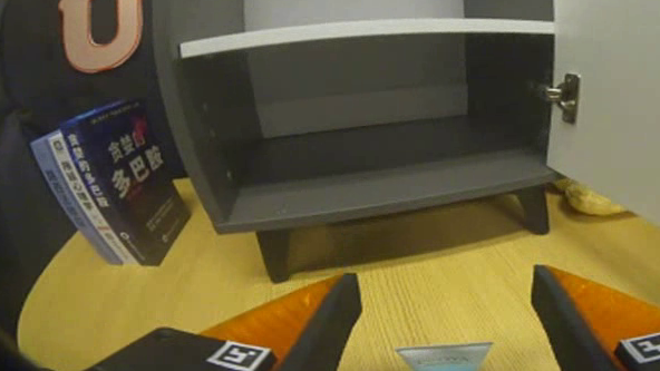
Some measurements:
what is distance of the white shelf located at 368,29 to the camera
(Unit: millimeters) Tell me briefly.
That's 320 mm.
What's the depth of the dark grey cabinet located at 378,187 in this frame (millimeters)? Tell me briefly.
423 mm or so.
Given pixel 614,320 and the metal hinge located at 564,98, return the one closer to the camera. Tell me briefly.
Pixel 614,320 is closer.
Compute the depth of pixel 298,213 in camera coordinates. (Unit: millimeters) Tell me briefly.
391 mm from the camera.
